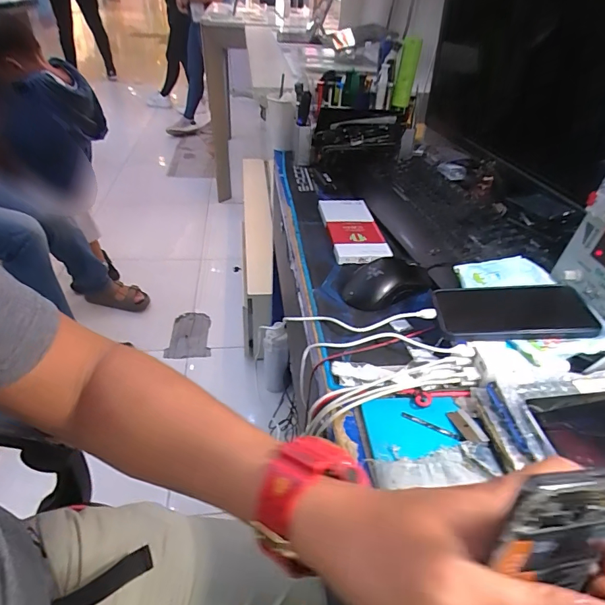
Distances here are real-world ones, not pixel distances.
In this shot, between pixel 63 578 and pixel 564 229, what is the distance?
749mm

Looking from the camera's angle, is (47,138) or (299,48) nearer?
(47,138)

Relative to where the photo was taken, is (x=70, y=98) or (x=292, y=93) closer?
(x=292, y=93)

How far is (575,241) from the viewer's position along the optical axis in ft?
1.597

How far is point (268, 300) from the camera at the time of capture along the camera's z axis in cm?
135.9

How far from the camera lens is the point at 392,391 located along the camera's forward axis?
0.408m

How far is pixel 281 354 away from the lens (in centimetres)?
131.4

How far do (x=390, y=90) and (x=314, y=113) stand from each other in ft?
0.575

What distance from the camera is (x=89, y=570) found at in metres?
0.428

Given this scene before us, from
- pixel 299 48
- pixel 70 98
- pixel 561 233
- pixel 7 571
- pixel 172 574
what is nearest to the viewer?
pixel 7 571

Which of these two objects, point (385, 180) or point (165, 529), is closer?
point (165, 529)

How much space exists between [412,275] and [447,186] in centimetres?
35.6

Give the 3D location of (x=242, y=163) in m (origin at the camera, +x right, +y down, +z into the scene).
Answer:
(-0.382, -0.882, 2.560)

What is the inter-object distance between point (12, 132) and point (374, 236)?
1.442m

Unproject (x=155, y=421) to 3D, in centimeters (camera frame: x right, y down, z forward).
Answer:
(-10.2, 8.3, 28.2)

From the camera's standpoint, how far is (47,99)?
4.480 feet

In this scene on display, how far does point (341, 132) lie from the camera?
832 millimetres

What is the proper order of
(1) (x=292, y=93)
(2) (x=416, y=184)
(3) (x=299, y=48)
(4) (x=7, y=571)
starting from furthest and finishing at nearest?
(3) (x=299, y=48), (1) (x=292, y=93), (2) (x=416, y=184), (4) (x=7, y=571)

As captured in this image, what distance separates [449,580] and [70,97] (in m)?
1.723

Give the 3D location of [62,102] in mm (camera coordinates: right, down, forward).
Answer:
(-825, -689, 1393)

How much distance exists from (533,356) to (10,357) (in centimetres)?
44.9

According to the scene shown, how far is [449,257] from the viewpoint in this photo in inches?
23.41

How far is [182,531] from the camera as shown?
0.492m
